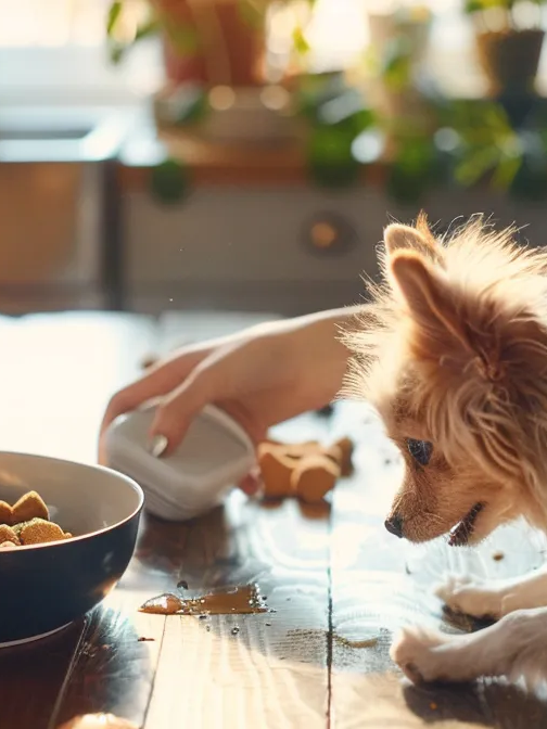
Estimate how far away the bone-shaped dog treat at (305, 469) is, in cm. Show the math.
Opposite edges: (259, 469), (353, 469)
Real span ≈ 7.9 cm
Span in pixels = 353 - 259 = 94 px
Focal length ≈ 1510 px
Depth = focal length * real span / span in pixels = 1510 * 7.9 / 94 = 126.9 cm
